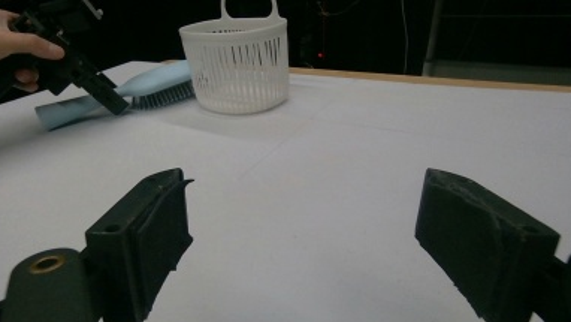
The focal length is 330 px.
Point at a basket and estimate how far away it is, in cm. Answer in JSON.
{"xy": [235, 48], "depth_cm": 34.2}
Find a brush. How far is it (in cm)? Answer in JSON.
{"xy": [159, 87], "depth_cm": 42.9}
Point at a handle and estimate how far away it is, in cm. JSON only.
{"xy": [57, 114], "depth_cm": 40.7}
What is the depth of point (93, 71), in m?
0.39
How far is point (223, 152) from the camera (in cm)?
32.0
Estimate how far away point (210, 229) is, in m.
0.23
